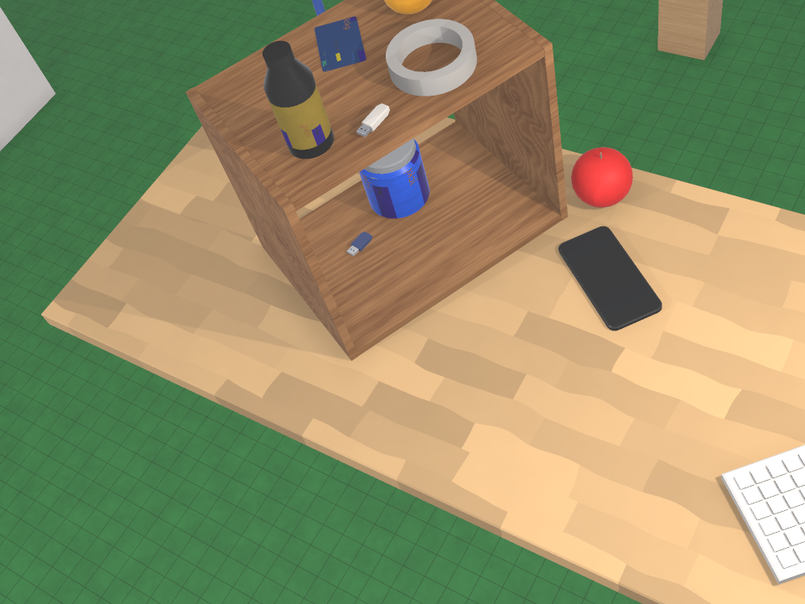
Between the plug at column 373, row 119 and the jar, the one lying at greater depth is the jar.
Width-wise, the bottle comes in at 5.2cm.
For the roll of tape, the width is 10.1cm.
Going straight from the bottle at column 296, row 102 to the roll of tape at column 433, row 78 covers 16.5cm.
The 3D distance between the plug at column 373, row 119 and the jar at column 397, row 182 comes to 25.7cm.
The estimated length of the bottle is 13.6cm.
